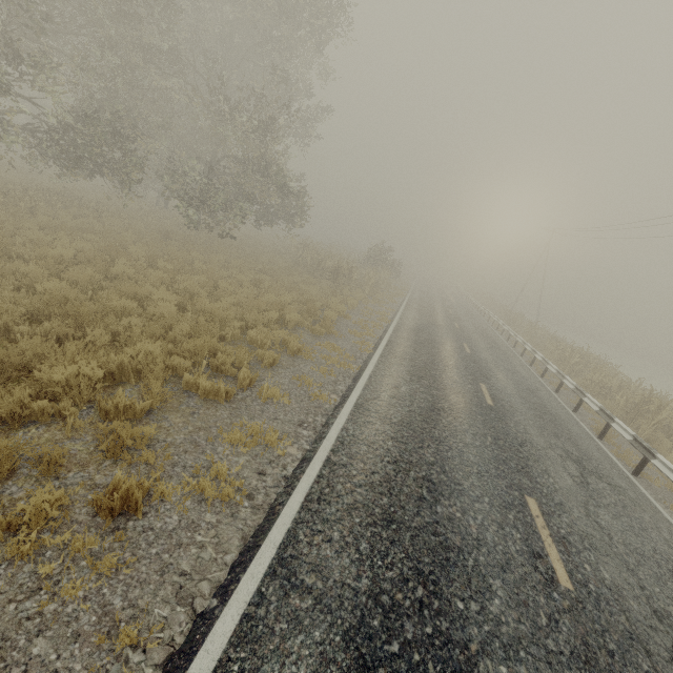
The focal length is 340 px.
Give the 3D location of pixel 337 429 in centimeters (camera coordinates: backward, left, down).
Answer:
(-624, -1, 173)

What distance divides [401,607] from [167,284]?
34.4 feet

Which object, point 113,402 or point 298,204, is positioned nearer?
point 113,402

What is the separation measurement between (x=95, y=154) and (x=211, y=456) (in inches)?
623

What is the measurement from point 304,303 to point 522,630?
1256cm

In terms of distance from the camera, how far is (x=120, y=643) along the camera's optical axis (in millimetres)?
2688

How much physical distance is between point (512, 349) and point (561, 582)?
1849 cm

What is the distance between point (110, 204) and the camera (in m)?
21.1

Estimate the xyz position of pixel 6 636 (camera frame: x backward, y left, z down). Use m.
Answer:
(-2.51, 2.46, 2.24)

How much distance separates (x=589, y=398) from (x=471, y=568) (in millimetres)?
10666

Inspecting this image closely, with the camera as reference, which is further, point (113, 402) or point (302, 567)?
point (113, 402)

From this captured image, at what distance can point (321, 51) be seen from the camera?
59.6ft

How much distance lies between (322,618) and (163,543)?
5.83 feet

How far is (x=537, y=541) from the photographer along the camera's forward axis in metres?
5.01

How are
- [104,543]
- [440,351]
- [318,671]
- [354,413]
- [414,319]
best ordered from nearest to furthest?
[318,671] < [104,543] < [354,413] < [440,351] < [414,319]

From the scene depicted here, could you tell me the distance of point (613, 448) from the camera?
35.2ft

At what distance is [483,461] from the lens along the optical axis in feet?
21.9

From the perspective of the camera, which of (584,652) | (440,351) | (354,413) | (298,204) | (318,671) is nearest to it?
(318,671)

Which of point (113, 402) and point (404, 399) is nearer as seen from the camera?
point (113, 402)

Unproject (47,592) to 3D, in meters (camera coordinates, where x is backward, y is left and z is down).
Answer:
(-2.83, 2.43, 2.15)
